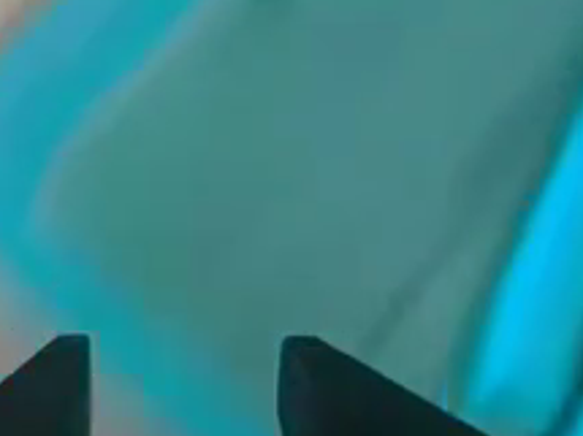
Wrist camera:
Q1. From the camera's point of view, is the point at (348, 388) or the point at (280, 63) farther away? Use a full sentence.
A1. Looking at the point at (280, 63) and the point at (348, 388), the one further back is the point at (280, 63).

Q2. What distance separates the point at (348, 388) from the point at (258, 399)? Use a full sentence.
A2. A straight line from the point at (348, 388) to the point at (258, 399) would be 124 mm long.

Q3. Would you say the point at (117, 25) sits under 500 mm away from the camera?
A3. yep

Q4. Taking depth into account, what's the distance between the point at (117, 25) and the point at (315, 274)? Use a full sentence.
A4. The actual distance between the point at (117, 25) and the point at (315, 274) is close to 78 mm.

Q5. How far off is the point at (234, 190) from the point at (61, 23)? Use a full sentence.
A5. The straight-line distance between the point at (61, 23) and the point at (234, 190) is 60 mm.

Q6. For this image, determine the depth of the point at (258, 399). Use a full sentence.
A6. The picture puts the point at (258, 399) at a depth of 212 mm.

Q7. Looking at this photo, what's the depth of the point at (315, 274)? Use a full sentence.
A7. The picture puts the point at (315, 274) at a depth of 216 mm.

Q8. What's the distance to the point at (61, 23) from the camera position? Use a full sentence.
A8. The z-distance from the camera to the point at (61, 23) is 213 mm.

